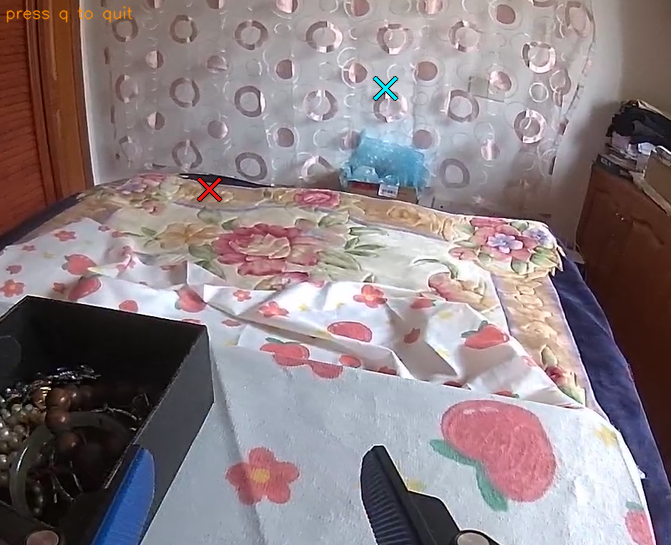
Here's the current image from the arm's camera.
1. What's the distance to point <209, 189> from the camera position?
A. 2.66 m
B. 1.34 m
B
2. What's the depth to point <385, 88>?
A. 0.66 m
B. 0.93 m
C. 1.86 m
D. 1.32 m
C
